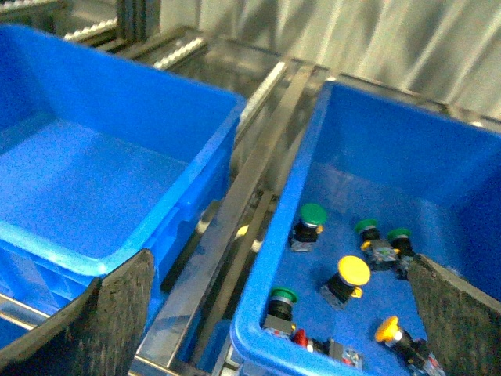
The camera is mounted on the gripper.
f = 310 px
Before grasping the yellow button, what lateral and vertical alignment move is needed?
Right: 11.8 cm, down: 20.8 cm.
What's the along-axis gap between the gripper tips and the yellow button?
20.8 cm.
